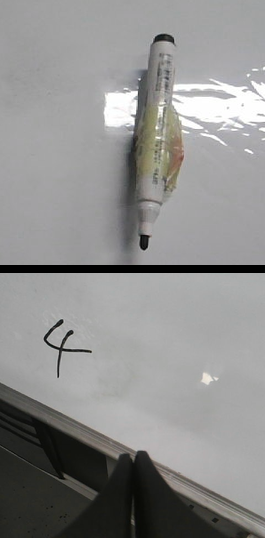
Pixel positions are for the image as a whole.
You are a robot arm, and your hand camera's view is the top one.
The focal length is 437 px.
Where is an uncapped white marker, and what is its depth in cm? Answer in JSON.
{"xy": [156, 140], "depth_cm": 24.9}
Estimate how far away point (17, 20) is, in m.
0.30
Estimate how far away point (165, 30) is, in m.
0.31
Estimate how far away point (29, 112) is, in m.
0.28
